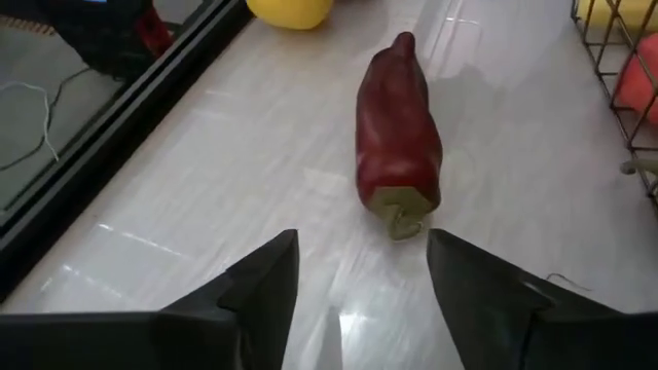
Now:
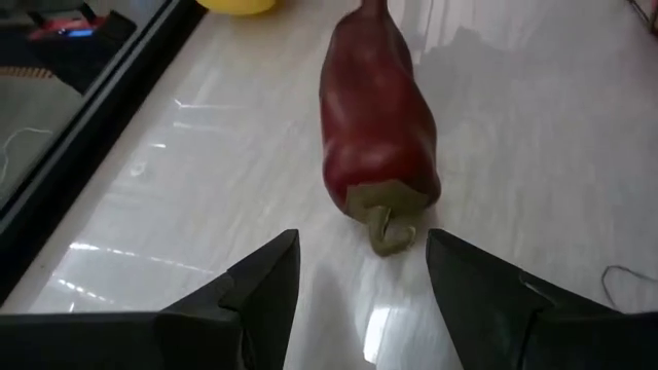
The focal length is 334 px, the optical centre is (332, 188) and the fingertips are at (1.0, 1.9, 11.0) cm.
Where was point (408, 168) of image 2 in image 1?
[421, 179]
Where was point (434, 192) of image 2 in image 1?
[436, 201]
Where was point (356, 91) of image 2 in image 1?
[386, 116]
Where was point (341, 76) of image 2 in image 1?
[375, 102]
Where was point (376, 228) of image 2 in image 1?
[391, 221]
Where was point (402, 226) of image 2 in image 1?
[412, 222]
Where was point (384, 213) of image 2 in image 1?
[398, 211]
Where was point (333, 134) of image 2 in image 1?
[365, 147]
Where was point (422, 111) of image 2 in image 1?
[433, 140]
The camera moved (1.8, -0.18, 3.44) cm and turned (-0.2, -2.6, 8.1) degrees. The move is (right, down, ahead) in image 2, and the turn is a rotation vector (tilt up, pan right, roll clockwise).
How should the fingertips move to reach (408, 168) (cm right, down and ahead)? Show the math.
Match in image 1: (421, 179)
Lens distortion: small
With the camera's turn undone = (421, 179) rotated by (0.2, 2.6, -8.1) degrees = (435, 164)
Parallax in x = 435 - 408 = 27 px
Pixels from centre = 435 - 332 = 103 px
Depth = (focal length · move right - pixels from centre · move ahead) / parallax = (334 · 1.8 - 103 · 3.44) / 27 = (601.2 - 354.32) / 27 = 246.88 / 27 = 9.1 cm
Right of the camera = (x - centre x) · depth / focal length = (408 - 332) · 9.1 / 334 = 2.1 cm
Down from the camera = (y - centre y) · depth / focal length = (168 - 188) · 9.1 / 334 = -0.5 cm
From the fingertips = (right, down, depth) - fingertips = (2.1, -0.5, 9.1) - (1.0, 1.9, 11.0) = (1.1, -2.4, -1.9) cm
Between the fingers? no
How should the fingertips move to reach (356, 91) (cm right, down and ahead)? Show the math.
Match in image 1: (386, 116)
Lens distortion: small
With the camera's turn undone = (386, 116) rotated by (0.2, 2.6, -8.1) degrees = (391, 106)
Parallax in x = 391 - 356 = 35 px
Pixels from centre = 391 - 332 = 59 px
Depth = (focal length · move right - pixels from centre · move ahead) / parallax = (334 · 1.8 - 59 · 3.44) / 35 = (601.2 - 202.96) / 35 = 398.24 / 35 = 11.4 cm
Right of the camera = (x - centre x) · depth / focal length = (356 - 332) · 11.4 / 334 = 0.8 cm
Down from the camera = (y - centre y) · depth / focal length = (91 - 188) · 11.4 / 334 = -3.3 cm
From the fingertips = (right, down, depth) - fingertips = (0.8, -3.3, 11.4) - (1.0, 1.9, 11.0) = (-0.2, -5.2, 0.4) cm
Between the fingers? no
